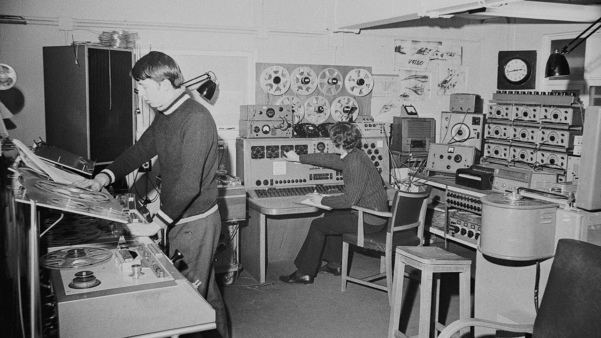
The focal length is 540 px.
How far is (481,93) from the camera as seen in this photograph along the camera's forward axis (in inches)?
248

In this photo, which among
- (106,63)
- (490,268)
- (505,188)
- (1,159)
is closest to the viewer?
(1,159)

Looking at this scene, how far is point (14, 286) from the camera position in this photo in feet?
6.95

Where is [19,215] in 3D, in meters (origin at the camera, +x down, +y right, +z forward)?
(0.18, -1.10, 2.11)

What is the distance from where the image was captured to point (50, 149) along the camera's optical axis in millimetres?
3301

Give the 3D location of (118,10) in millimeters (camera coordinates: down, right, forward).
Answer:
(-1352, -1554, 4594)

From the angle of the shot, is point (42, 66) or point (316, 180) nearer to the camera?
point (42, 66)

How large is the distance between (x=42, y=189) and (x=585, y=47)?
17.9 feet

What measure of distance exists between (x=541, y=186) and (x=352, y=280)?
168cm

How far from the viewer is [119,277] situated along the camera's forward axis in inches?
81.7

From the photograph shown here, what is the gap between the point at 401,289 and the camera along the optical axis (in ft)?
10.7

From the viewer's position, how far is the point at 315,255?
15.2 feet

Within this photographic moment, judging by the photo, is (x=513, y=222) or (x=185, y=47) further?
(x=185, y=47)

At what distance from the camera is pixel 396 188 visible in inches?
224

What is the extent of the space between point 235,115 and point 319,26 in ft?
4.13

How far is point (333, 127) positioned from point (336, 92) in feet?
3.20

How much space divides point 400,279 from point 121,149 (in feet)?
7.77

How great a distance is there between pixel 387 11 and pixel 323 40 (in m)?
0.97

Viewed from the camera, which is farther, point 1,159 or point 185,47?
point 185,47

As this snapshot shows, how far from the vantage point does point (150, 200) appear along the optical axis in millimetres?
4805

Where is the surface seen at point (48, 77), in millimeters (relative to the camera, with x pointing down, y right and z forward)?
(-697, -1928, 4129)

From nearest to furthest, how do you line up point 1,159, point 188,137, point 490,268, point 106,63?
1. point 1,159
2. point 188,137
3. point 490,268
4. point 106,63

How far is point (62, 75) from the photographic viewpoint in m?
4.01
